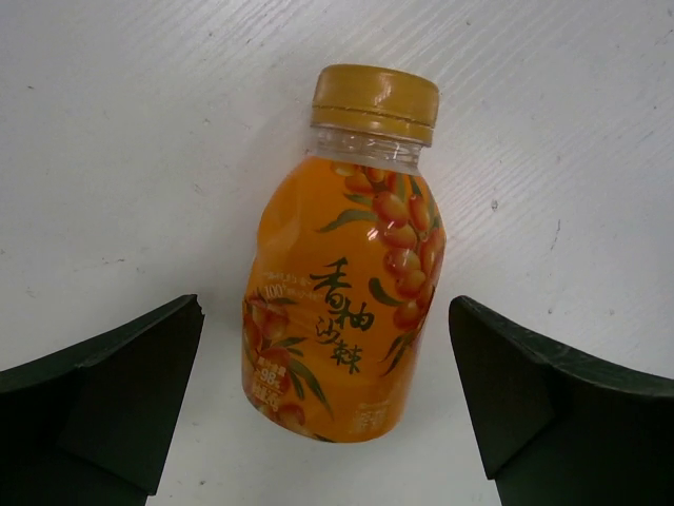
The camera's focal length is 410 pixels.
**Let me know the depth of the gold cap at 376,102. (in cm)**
Looks like 11.7 centimeters.

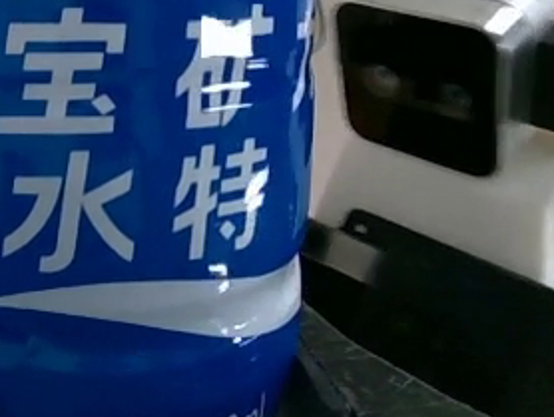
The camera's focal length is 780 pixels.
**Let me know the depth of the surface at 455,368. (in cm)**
Looks like 16.8 centimeters.

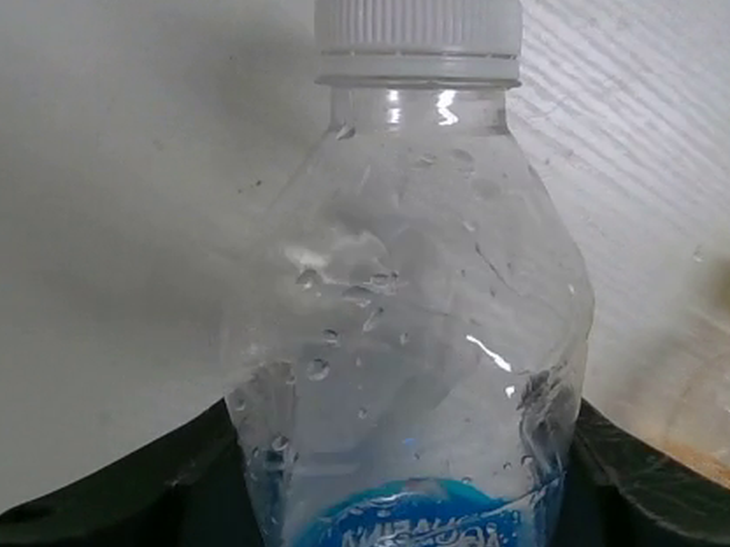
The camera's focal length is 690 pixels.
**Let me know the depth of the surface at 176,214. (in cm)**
Looks like 16.2 centimeters.

